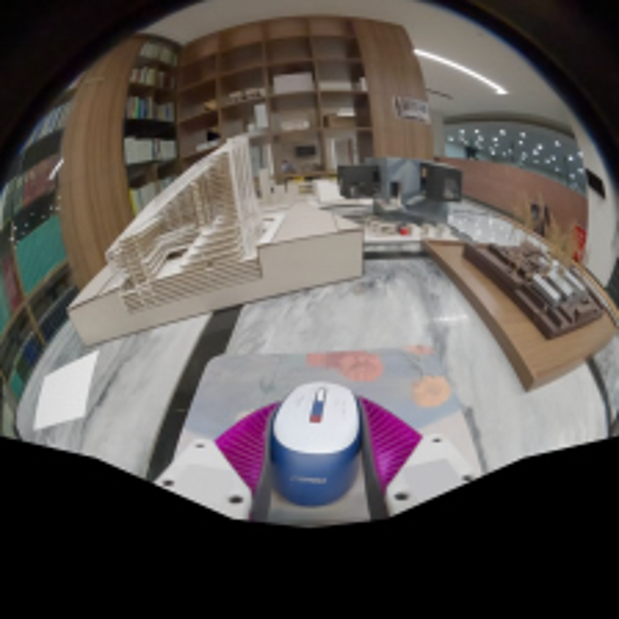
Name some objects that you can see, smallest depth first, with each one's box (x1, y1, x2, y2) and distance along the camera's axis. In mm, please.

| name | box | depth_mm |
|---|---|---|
| floral mouse pad | [177, 345, 461, 453] | 219 |
| brown architectural model | [69, 138, 362, 345] | 313 |
| white architectural model | [108, 138, 263, 312] | 332 |
| black computer monitor | [337, 166, 381, 199] | 596 |

